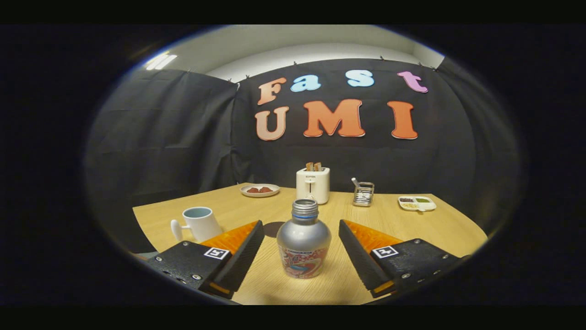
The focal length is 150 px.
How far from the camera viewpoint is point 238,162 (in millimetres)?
1192

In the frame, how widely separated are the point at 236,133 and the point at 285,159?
0.518 metres

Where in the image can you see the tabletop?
(439, 227)

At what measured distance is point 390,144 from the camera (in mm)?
770

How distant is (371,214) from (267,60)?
1614 mm

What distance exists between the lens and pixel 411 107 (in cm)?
65.5

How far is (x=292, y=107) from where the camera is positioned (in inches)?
39.21

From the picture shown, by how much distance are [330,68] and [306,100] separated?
36.1cm

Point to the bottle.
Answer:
(303,240)

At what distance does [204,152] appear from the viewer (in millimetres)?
968

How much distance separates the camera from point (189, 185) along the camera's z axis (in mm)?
843

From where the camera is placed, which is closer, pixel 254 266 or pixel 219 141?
pixel 254 266

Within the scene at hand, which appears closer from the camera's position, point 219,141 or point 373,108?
point 373,108

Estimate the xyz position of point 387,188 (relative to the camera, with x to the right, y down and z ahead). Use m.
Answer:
(0.562, 0.126, 0.820)

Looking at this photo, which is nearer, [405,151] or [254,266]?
[254,266]

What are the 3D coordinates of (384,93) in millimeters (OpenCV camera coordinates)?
(554, -568, 717)

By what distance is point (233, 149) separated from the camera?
1.186 metres

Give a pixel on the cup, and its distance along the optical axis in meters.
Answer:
(200,223), 0.279 meters

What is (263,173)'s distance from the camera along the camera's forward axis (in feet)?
3.919

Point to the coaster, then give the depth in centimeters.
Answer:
(273, 229), 41.6 centimeters

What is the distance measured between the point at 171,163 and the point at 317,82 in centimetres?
118.1
